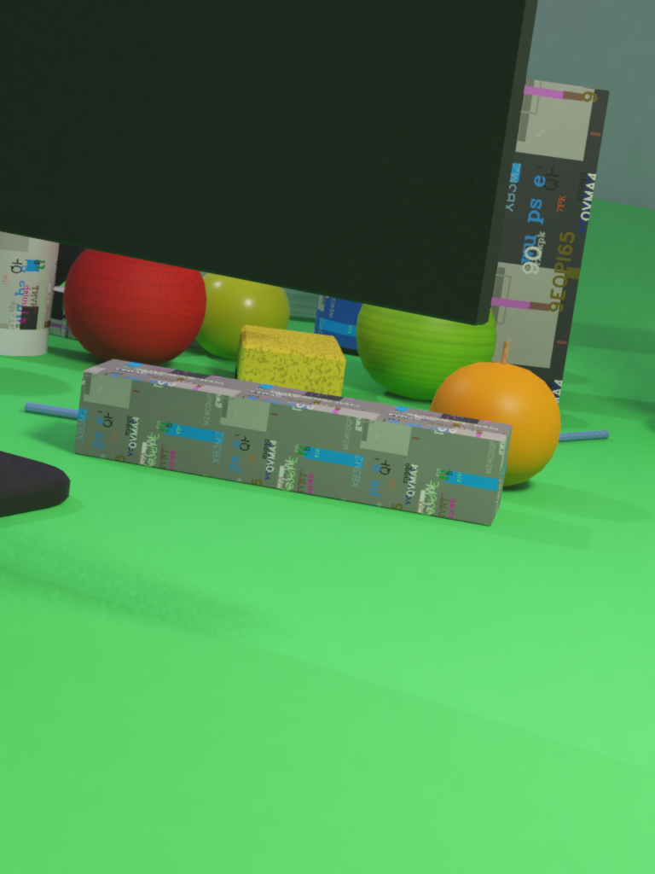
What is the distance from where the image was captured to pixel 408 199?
514mm

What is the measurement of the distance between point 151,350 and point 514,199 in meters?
0.245

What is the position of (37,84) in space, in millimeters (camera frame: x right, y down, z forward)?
(-93, -113, 576)

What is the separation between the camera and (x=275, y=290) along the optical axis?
42.97 inches

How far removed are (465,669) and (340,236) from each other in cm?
13.5

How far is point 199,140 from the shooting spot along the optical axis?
0.547 metres

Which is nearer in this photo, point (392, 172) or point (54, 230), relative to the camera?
point (392, 172)

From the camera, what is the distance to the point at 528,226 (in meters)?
1.087

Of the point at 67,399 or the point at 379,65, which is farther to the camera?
the point at 67,399

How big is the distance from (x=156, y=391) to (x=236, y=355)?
33.6cm

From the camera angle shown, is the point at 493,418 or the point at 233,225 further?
the point at 493,418

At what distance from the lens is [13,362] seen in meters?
0.986

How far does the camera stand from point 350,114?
1.708ft

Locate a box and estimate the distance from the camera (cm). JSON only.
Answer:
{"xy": [293, 440], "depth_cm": 75.2}

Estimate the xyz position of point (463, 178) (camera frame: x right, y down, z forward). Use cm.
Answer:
(3.8, -7.2, 50.4)

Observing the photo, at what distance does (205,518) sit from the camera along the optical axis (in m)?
0.689

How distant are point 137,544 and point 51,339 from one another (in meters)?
0.474

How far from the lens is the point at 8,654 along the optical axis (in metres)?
0.498
